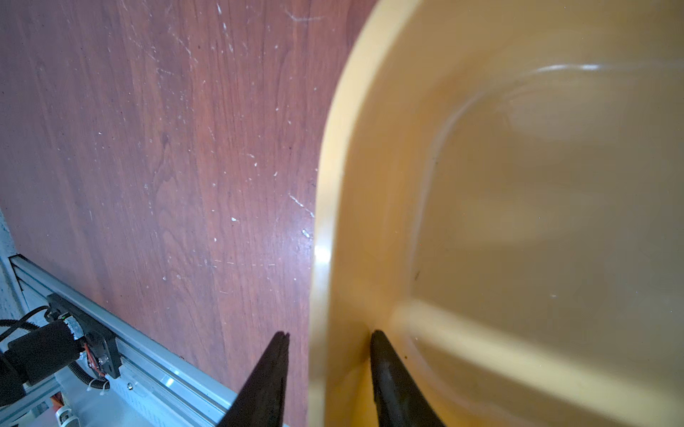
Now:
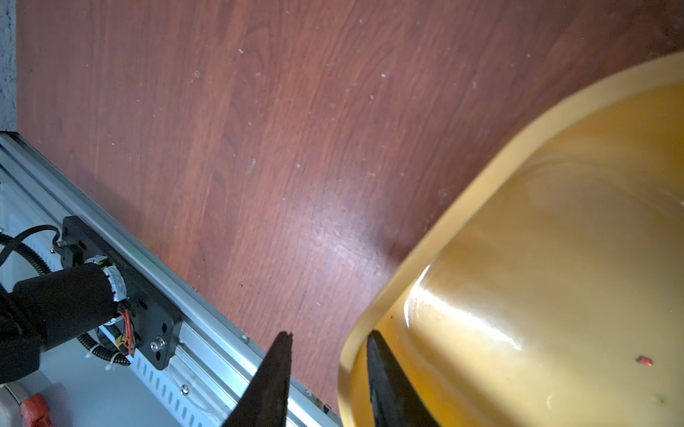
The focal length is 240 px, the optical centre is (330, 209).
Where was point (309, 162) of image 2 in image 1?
[105, 204]
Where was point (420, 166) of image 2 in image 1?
[133, 181]
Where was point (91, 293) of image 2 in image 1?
[62, 340]
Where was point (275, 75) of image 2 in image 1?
[74, 161]
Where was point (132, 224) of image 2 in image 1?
[77, 286]
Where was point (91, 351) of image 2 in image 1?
[89, 385]
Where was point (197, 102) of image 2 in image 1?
[62, 194]
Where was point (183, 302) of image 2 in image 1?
[112, 326]
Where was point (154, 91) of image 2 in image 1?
[48, 197]
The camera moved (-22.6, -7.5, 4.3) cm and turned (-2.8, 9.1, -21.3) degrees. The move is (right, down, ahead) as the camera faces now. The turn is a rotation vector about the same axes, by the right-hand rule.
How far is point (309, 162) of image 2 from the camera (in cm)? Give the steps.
Same point in image 1: (105, 204)
Lens distortion: small
Without the rotation = (105, 204) rotated by (2.8, -9.1, 21.3) degrees = (42, 85)
Disparity in x = 42 - 309 = -267 px
Pixels from centre = 42 - 330 = -288 px
Depth = (focal length × move right - pixels from centre × move ahead) / disparity = (240 × (-22.6) - (-288) × 4.3) / (-267) = (-5424 - (-1238.4)) / (-267) = -4185.6 / (-267) = 15.7 cm
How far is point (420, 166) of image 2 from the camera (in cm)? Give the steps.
Same point in image 1: (133, 181)
Lens distortion: small
Without the rotation = (133, 181) rotated by (2.8, -9.1, 21.3) degrees = (88, 74)
Disparity in x = 88 - 420 = -332 px
Pixels from centre = 88 - 330 = -242 px
Depth = (focal length × move right - pixels from centre × move ahead) / disparity = (240 × (-22.6) - (-242) × 4.3) / (-332) = (-5424 - (-1040.6)) / (-332) = -4383.4 / (-332) = 13.2 cm
